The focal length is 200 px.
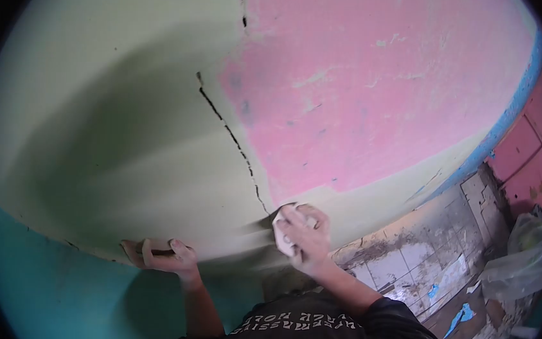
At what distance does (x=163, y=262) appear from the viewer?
0.28 meters

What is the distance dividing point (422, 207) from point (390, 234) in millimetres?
420

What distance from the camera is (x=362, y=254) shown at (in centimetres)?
127.5

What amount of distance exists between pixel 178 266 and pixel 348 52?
0.39 metres

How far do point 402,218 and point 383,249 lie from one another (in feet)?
1.02

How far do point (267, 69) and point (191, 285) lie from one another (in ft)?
1.44

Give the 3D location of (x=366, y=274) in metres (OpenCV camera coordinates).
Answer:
(0.712, 0.775, 1.192)

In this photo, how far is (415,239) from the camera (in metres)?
1.18

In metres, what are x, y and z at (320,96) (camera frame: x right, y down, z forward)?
(0.041, -0.061, 0.153)

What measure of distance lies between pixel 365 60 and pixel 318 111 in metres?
0.06

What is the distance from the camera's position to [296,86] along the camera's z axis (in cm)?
13.6

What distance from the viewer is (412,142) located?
10.78 inches

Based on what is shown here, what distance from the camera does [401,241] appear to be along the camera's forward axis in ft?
4.01

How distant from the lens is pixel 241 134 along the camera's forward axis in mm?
162

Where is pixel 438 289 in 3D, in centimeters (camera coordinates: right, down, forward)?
(133.7, 93.9, 91.3)

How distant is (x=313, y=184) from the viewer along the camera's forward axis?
0.28 metres

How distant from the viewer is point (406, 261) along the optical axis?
1.13m

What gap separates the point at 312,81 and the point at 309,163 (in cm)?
11.2
